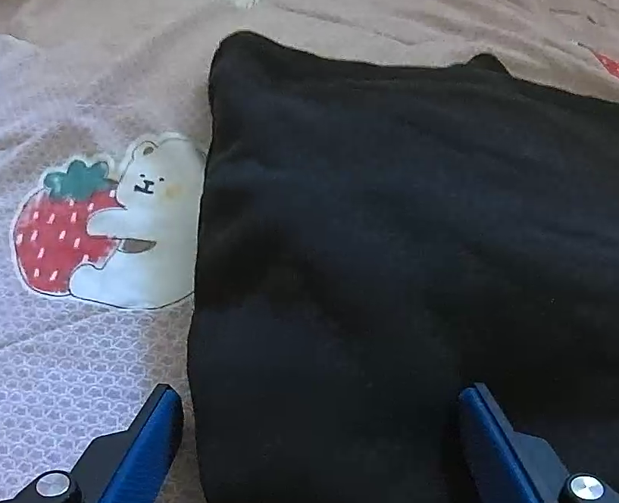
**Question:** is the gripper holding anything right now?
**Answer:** no, there's nothing gripped between its two fingers.

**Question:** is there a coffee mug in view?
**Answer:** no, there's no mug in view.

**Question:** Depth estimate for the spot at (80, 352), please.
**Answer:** 131 millimetres from the camera.

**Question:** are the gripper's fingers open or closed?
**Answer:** wide open

